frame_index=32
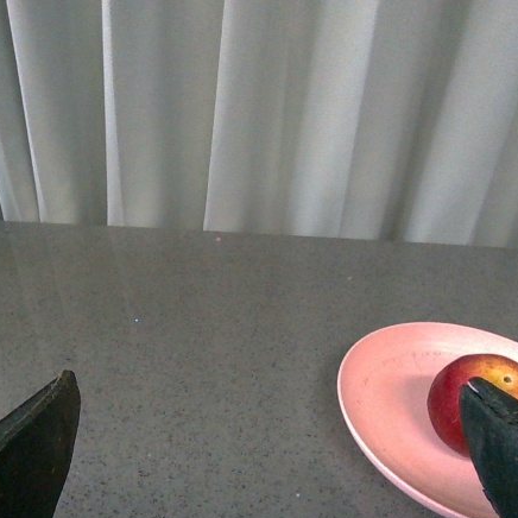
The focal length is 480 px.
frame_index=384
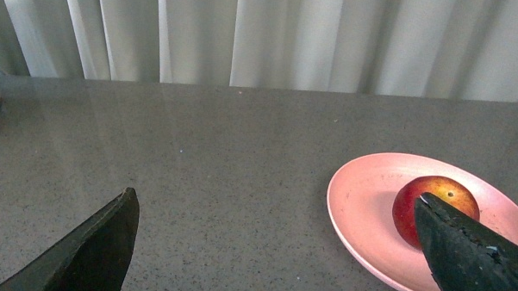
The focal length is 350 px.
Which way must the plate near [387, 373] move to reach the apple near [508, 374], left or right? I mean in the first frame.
right

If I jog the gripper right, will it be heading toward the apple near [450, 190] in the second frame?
yes

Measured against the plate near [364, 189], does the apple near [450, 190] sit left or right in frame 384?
right

